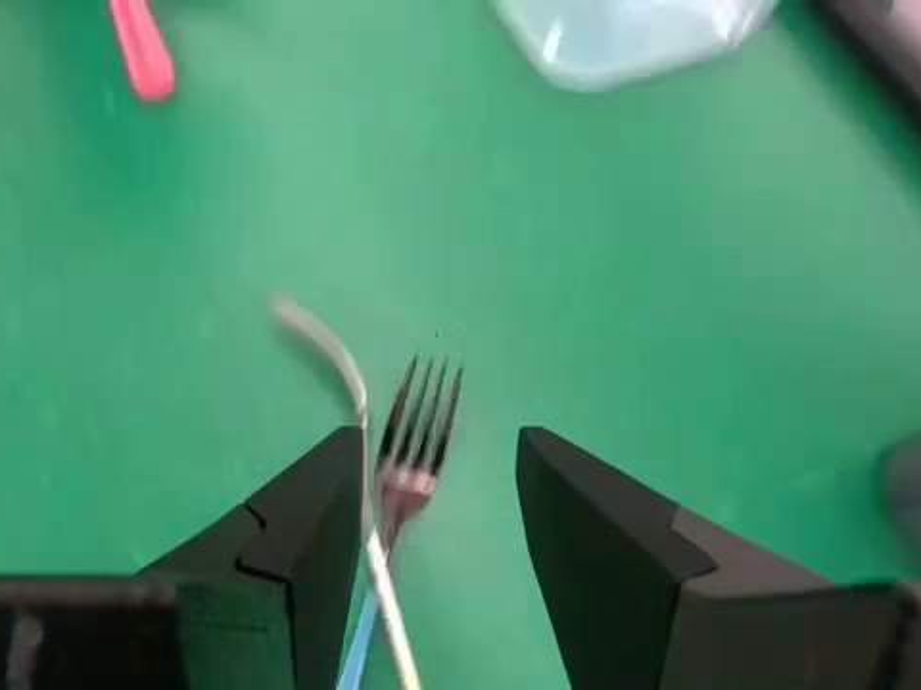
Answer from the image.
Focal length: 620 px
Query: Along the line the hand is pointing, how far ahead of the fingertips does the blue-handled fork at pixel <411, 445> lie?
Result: 4.0 inches
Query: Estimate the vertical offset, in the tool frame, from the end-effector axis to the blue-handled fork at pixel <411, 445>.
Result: down 2.2 inches
